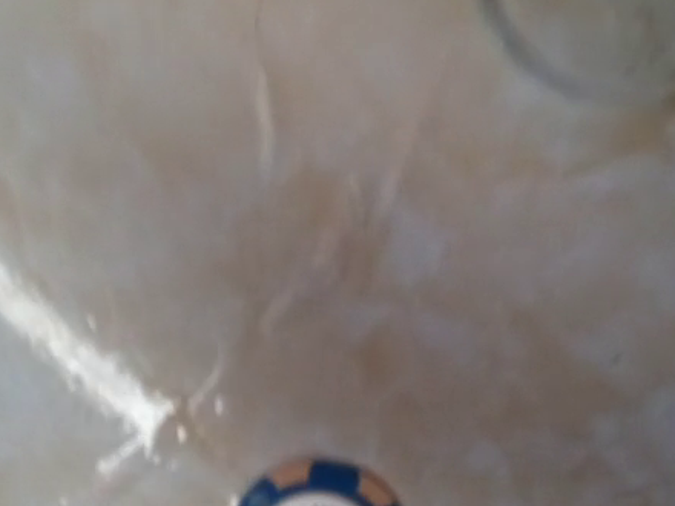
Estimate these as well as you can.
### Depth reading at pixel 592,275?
165 millimetres

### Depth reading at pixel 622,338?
165 millimetres

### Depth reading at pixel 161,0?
164 millimetres

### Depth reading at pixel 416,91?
164 millimetres

